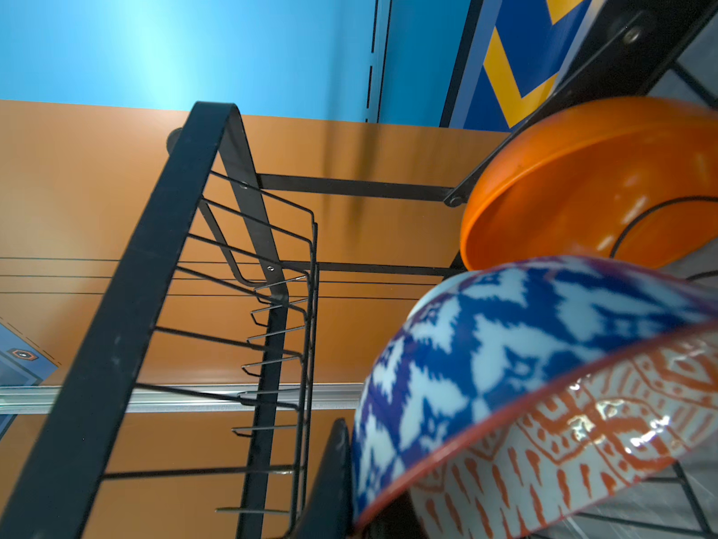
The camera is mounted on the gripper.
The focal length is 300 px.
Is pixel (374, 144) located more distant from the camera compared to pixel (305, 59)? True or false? true
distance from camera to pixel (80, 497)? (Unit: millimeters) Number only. 67
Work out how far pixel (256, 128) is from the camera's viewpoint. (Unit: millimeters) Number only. 305
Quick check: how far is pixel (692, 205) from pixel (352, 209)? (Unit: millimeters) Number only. 297
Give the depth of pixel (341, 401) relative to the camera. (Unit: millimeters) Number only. 741
